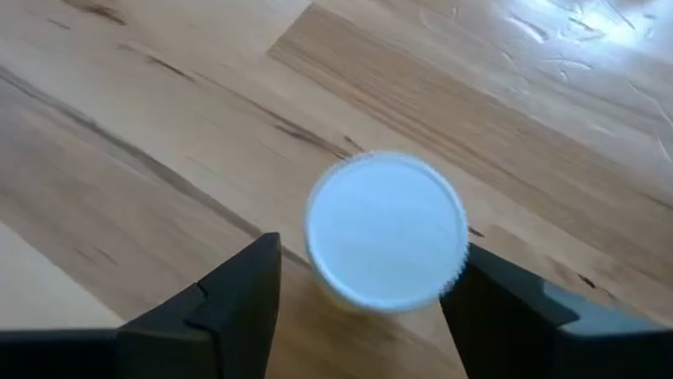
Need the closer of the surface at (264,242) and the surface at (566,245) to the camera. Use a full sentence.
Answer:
Of the surface at (264,242) and the surface at (566,245), nearest the camera position is the surface at (264,242).
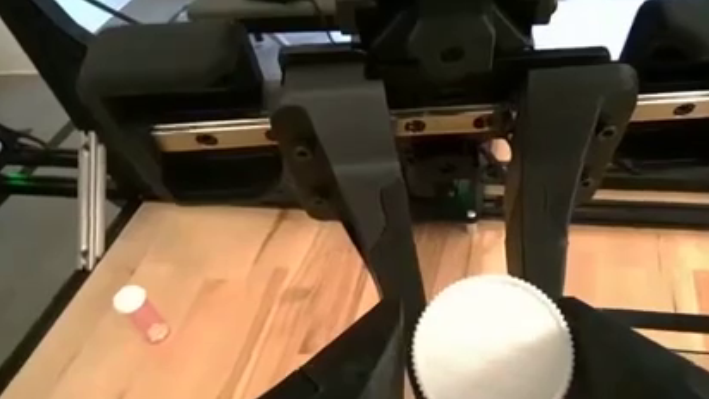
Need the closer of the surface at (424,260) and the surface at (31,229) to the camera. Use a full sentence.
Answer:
Of the surface at (424,260) and the surface at (31,229), nearest the camera position is the surface at (424,260).
